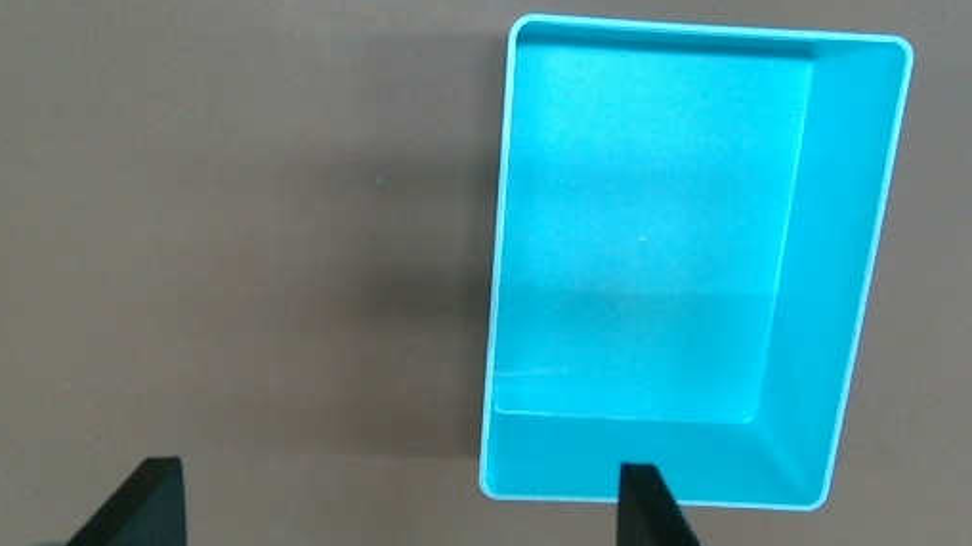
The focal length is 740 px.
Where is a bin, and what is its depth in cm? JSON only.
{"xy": [682, 249], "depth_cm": 56.4}
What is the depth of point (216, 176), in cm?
54.8
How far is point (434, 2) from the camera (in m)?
0.52
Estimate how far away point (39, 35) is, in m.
0.52
